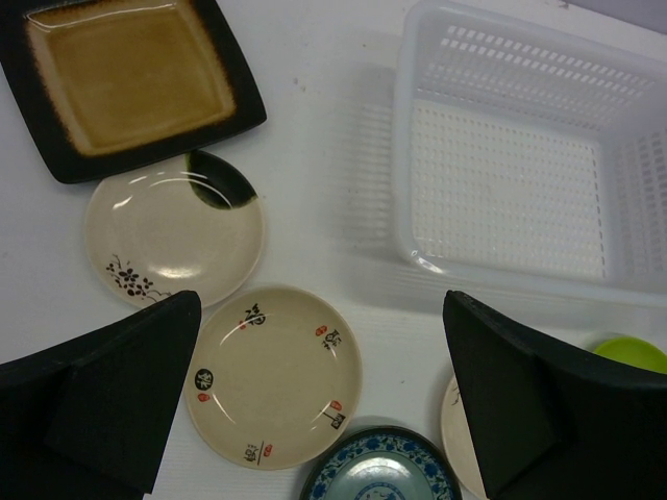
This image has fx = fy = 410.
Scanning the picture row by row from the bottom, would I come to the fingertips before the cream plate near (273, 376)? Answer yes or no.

No.

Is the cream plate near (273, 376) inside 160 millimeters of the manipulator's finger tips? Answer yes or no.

No.

